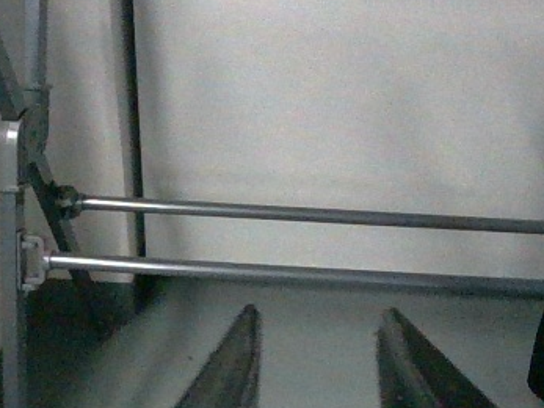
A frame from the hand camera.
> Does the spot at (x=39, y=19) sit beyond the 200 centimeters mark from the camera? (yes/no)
no
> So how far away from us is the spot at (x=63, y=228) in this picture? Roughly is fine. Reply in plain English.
I'd estimate 105 centimeters.
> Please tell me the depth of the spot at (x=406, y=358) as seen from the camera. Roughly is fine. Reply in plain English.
The spot at (x=406, y=358) sits about 9 centimeters away.
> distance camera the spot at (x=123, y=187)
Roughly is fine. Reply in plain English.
The camera is 133 centimeters from the spot at (x=123, y=187).
